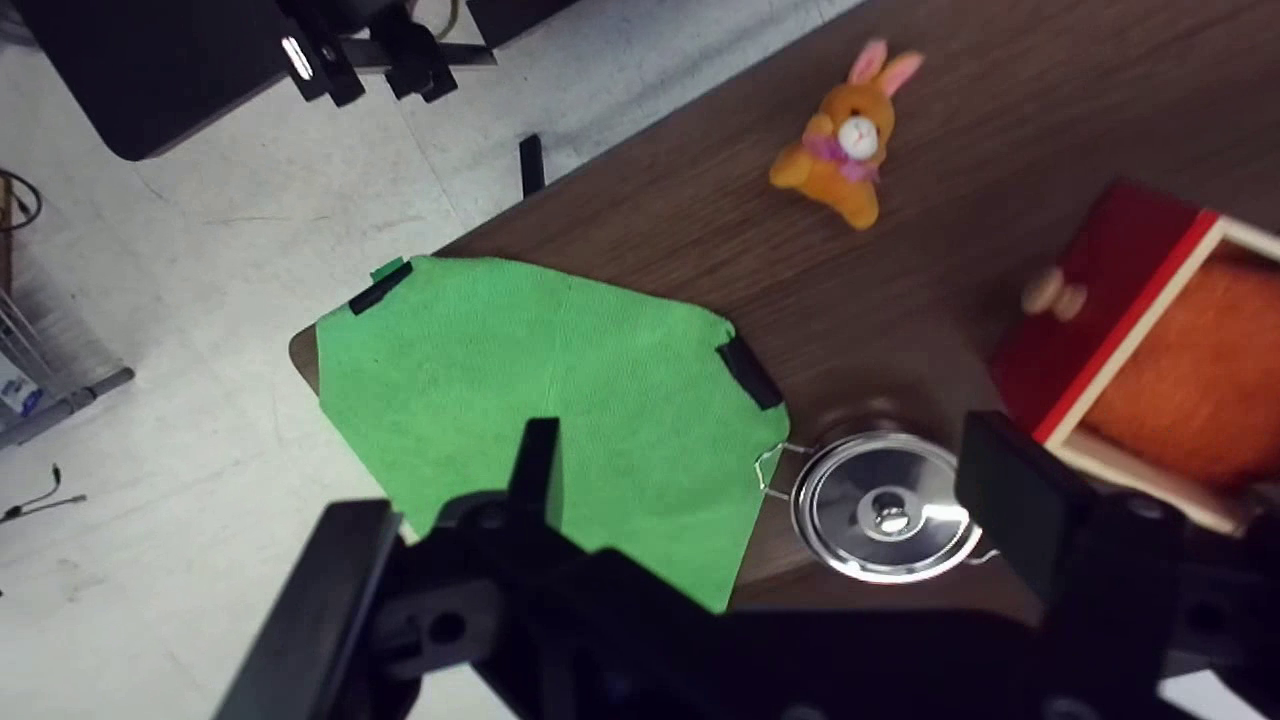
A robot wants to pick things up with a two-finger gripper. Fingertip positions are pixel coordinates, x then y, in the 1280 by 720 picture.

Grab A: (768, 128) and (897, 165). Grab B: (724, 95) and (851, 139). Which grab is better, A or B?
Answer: A

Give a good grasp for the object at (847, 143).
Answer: [[779, 113], [911, 145]]

